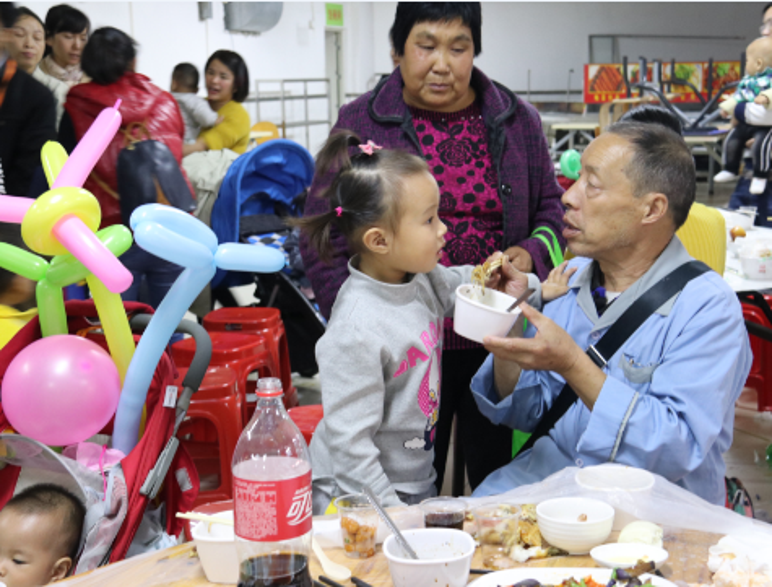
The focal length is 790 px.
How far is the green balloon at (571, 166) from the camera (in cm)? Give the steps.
Edges: (570, 148), (570, 179)
Real span across the line of sight ≈ 17.2 cm
Span in the image = 179 − 148 = 31 px
Depth = focal length × real span / span in the image = 790 × 17.2 / 31 = 438.3 cm
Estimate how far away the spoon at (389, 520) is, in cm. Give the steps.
Edges: (363, 486), (415, 559)
Real span across the line of sight ≈ 13.7 cm
Span in the image = √((415 − 363)² + (559 − 486)²) = 90 px
Depth = focal length × real span / span in the image = 790 × 13.7 / 90 = 120.3 cm
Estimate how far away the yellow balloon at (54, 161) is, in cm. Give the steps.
Edges: (51, 140), (49, 187)
Real span across the line of sight ≈ 11.7 cm
Span in the image = √((51 − 49)² + (187 − 140)²) = 47 px
Depth = focal length × real span / span in the image = 790 × 11.7 / 47 = 196.7 cm
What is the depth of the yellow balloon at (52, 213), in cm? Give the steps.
Edges: (22, 221), (100, 221)
Real span across the line of sight ≈ 16.6 cm
Span in the image = 100 − 22 = 78 px
Depth = focal length × real span / span in the image = 790 × 16.6 / 78 = 168.1 cm
